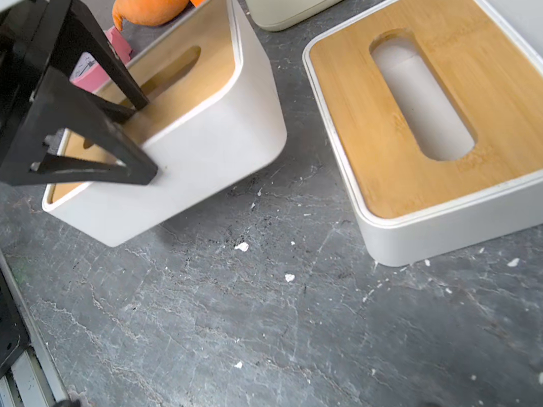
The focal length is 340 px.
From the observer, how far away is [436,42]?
251 mm

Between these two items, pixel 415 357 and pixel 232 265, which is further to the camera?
pixel 232 265

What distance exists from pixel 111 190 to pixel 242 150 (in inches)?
3.45

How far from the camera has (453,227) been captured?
20.5 cm

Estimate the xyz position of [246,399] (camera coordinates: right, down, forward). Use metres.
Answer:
(-0.018, 0.128, 0.231)

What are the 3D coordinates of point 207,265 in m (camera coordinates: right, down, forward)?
(-0.058, 0.052, 0.296)

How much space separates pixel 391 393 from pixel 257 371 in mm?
89

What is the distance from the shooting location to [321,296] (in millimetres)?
249

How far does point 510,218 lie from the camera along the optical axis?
0.208 meters

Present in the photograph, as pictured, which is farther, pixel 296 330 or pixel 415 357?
pixel 296 330

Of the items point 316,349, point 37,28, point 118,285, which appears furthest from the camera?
point 118,285

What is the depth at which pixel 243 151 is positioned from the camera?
21.1 centimetres

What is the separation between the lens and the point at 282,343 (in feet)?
0.793

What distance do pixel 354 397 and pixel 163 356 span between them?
15.2 centimetres

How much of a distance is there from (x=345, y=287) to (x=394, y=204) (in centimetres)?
7.3

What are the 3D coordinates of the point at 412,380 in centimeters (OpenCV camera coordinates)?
(8.4, 10.0, 20.5)

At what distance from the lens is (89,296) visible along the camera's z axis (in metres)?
0.329

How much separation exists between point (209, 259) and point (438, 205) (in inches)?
7.38

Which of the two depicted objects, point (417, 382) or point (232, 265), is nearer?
point (417, 382)

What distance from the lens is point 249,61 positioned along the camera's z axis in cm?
20.3

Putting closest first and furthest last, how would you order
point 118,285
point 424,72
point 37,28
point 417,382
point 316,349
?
point 37,28 → point 417,382 → point 316,349 → point 424,72 → point 118,285

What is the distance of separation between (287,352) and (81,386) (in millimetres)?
190

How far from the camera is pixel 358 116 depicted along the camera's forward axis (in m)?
0.247
